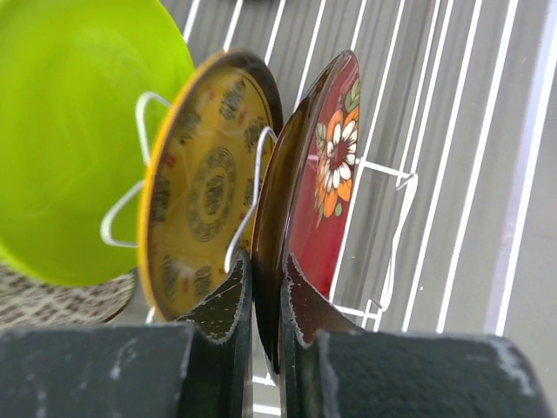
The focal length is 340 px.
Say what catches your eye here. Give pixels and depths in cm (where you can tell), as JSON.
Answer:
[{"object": "lime green plate", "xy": [78, 131], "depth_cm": 15.0}, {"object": "red floral plate", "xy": [326, 165]}, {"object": "yellow patterned plate", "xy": [204, 187], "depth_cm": 17.4}]

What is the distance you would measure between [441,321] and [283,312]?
10.14 inches

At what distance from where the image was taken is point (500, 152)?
0.305 m

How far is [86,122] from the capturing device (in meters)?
0.153

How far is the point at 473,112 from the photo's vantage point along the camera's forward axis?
30.0 centimetres

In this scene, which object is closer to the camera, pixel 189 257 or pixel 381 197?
pixel 189 257

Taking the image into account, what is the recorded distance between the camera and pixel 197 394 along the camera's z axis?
0.106 feet

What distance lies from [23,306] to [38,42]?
18.5 cm

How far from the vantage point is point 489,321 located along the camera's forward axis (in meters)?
0.299

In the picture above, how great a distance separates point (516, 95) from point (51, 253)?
377 millimetres

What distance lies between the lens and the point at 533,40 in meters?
0.314

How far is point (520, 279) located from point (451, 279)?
7.1 cm

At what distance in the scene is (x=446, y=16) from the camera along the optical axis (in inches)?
11.69

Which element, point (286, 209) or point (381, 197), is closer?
point (286, 209)

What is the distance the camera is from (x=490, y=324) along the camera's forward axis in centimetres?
29.9

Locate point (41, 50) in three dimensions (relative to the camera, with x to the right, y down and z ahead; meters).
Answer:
(-0.089, -0.061, 0.127)

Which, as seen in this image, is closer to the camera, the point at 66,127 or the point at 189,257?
the point at 66,127

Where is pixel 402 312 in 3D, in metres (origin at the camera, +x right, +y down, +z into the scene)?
(0.104, 0.084, 0.284)
